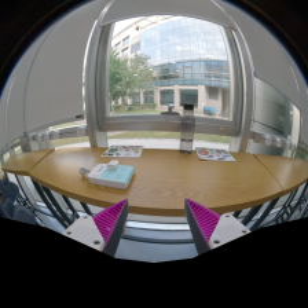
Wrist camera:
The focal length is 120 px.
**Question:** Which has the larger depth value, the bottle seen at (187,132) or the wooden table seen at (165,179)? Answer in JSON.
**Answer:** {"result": "bottle"}

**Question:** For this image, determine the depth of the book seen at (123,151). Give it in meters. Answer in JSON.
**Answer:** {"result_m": 0.635}

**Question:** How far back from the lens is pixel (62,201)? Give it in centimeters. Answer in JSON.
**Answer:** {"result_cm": 112.7}

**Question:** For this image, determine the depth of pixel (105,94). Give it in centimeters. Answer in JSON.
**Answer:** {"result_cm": 64.5}

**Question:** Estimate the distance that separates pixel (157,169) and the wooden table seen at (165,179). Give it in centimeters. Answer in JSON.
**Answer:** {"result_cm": 7.1}

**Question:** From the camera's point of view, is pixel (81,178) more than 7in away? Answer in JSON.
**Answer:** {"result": true}

